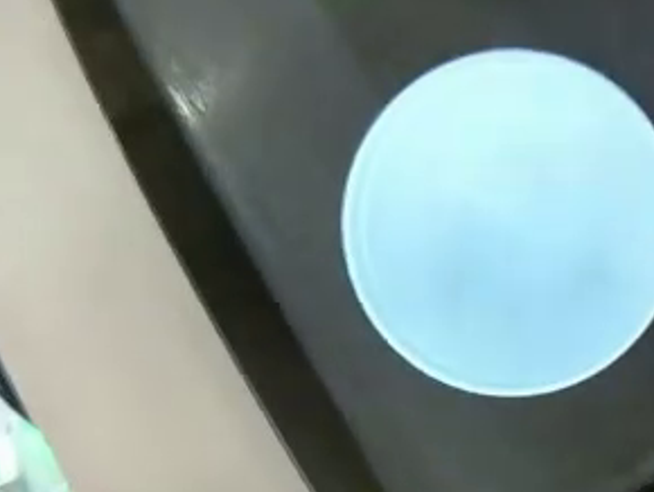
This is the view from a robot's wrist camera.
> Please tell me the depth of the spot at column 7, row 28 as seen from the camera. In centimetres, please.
About 44.7 cm
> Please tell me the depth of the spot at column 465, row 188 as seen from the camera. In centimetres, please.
About 26.9 cm
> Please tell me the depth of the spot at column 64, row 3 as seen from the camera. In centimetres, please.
About 39.5 cm
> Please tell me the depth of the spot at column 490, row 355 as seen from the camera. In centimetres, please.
About 26.7 cm
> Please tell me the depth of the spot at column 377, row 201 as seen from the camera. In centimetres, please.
About 28.2 cm
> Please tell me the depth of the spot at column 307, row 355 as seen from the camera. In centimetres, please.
About 35.8 cm
